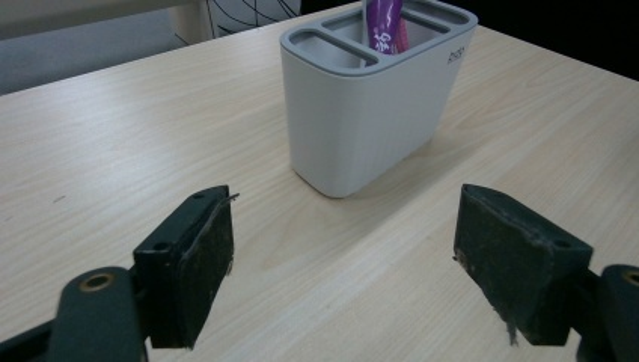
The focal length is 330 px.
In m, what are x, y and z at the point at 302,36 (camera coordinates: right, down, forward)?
(-0.012, -0.098, 0.223)

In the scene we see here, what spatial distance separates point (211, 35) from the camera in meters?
1.554

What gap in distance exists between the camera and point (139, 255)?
6.5cm

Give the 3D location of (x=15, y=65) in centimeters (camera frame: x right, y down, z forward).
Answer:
(-148.8, -56.6, 159.3)

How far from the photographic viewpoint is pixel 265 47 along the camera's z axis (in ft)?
1.494

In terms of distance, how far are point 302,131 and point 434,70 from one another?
104 millimetres

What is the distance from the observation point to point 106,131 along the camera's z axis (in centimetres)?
31.5

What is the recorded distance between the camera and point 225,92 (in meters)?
0.371

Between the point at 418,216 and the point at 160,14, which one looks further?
the point at 160,14

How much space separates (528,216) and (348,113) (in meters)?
0.138

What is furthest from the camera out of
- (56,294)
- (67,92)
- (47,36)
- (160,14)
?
(160,14)

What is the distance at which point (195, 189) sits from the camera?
0.268 m

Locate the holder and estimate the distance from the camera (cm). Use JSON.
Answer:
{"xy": [369, 113], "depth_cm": 20.8}

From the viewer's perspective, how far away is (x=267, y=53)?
1.454 ft

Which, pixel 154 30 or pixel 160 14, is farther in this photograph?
pixel 160 14

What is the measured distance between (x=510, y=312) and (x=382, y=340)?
0.427 feet

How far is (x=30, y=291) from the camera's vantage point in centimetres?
20.2

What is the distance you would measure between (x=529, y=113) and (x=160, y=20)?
228.2 cm
